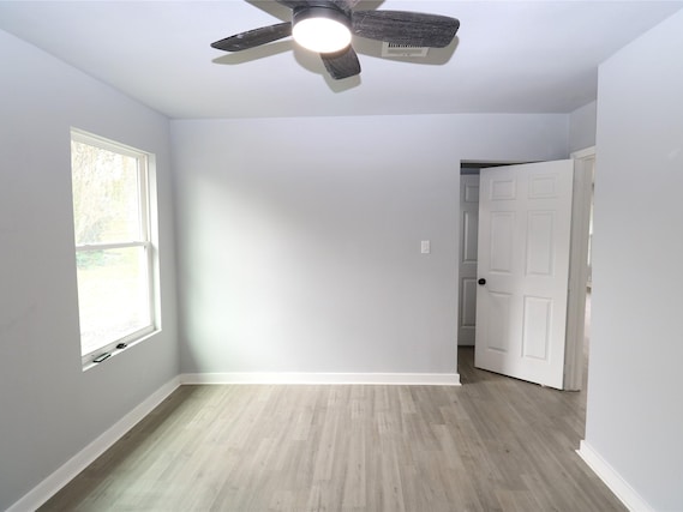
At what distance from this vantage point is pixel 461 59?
1834 mm

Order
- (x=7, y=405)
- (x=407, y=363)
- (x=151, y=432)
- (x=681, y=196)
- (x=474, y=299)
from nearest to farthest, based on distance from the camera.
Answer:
(x=681, y=196) < (x=7, y=405) < (x=151, y=432) < (x=407, y=363) < (x=474, y=299)

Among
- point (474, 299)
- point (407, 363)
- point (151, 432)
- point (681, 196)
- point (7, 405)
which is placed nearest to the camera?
point (681, 196)

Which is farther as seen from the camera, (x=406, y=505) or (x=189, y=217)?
(x=189, y=217)

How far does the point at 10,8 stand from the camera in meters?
1.48

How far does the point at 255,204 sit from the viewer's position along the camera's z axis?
2938 mm

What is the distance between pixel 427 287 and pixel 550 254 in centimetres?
107

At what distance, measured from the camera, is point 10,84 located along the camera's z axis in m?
1.66

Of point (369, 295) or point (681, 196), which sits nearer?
point (681, 196)

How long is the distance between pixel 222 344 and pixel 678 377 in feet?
10.2

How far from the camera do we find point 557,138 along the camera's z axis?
9.05 ft

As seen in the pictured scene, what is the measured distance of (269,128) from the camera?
2895 mm

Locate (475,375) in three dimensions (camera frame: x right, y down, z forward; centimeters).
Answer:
(131, 116, 308)

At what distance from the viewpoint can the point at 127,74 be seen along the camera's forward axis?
6.89 ft

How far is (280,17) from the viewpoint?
149 cm

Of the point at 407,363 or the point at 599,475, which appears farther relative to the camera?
the point at 407,363

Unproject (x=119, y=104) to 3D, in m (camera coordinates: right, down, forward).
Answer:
(-1.55, -1.06, 2.34)

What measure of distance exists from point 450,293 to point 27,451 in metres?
2.93

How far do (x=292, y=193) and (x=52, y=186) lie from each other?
1580 mm

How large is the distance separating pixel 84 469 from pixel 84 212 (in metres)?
1.58

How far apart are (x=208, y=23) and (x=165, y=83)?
855 mm

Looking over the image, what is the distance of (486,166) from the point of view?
3300 mm

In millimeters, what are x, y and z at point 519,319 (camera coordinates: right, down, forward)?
(1642, 585, 2920)
